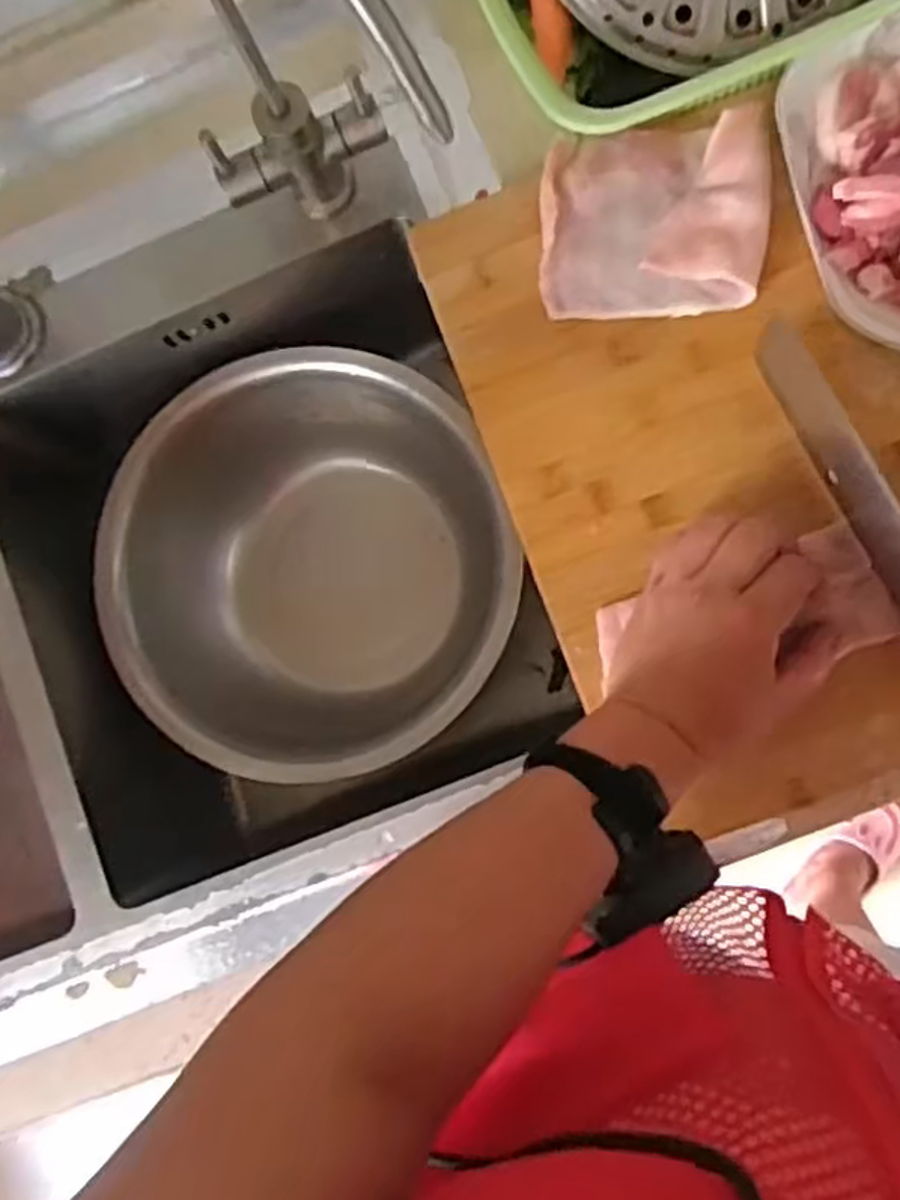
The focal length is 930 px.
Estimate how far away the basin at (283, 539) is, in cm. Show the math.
Edges: (311, 345), (311, 787)
Real span ~ 32.8 cm
Apparent span = 787 - 345 = 442 px
Depth = focal length * real span / apparent span = 930 * 32.8 / 442 = 69.0 cm
